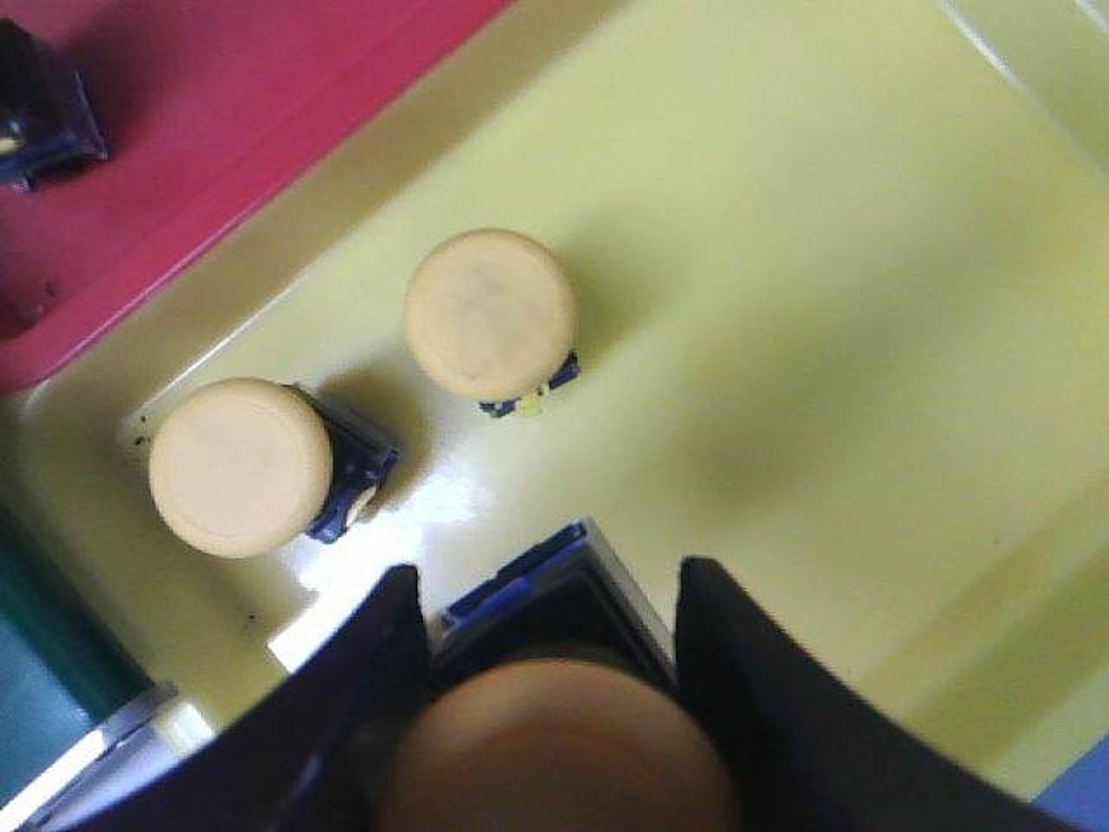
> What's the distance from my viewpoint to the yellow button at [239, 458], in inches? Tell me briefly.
From the viewpoint of this photo, the yellow button at [239, 458] is 7.3 inches away.
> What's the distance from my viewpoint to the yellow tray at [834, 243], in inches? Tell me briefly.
From the viewpoint of this photo, the yellow tray at [834, 243] is 10.4 inches away.
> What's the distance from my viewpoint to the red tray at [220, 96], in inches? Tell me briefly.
From the viewpoint of this photo, the red tray at [220, 96] is 10.8 inches away.
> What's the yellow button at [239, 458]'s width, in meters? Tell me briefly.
The yellow button at [239, 458] measures 0.039 meters across.
